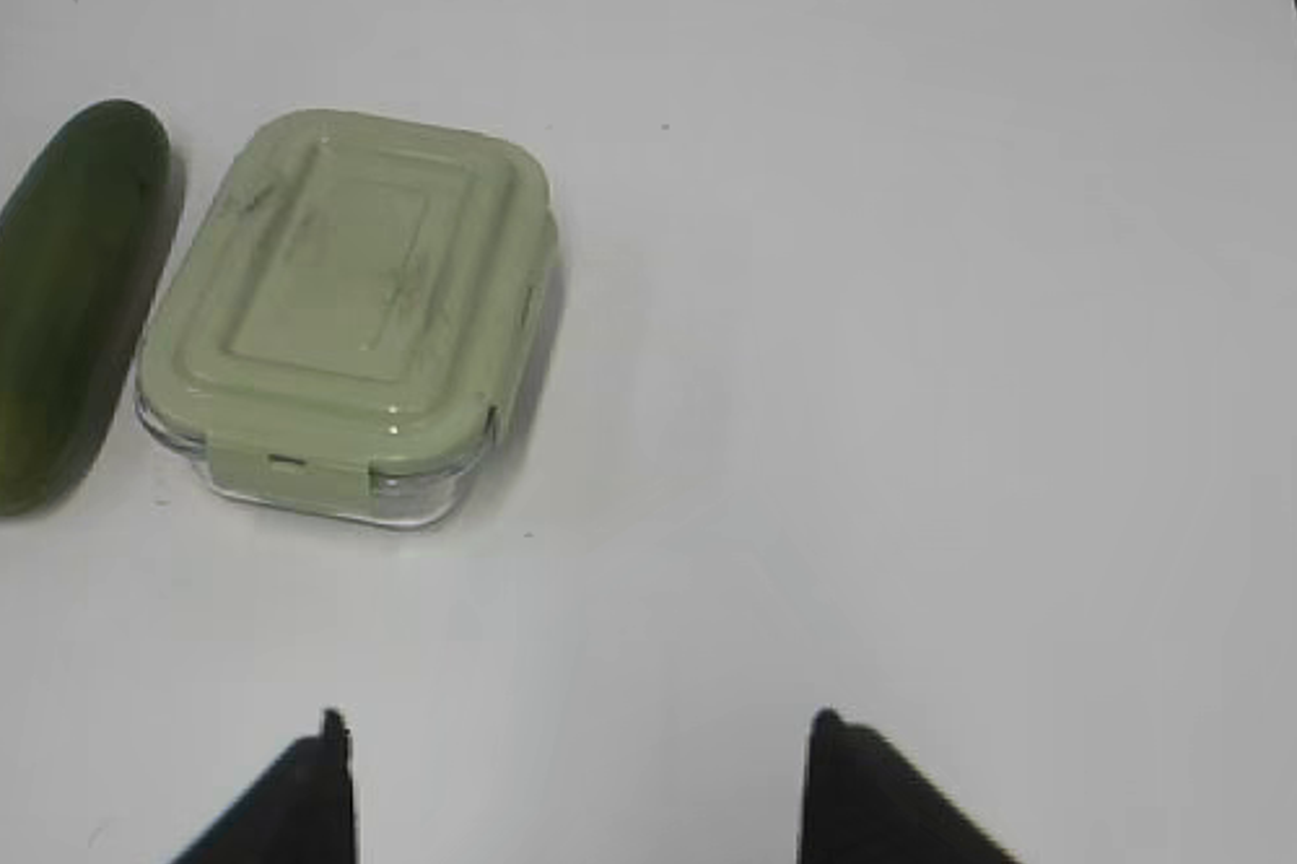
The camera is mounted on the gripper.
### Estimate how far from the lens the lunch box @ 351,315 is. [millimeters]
376

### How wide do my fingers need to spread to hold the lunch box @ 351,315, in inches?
4.4

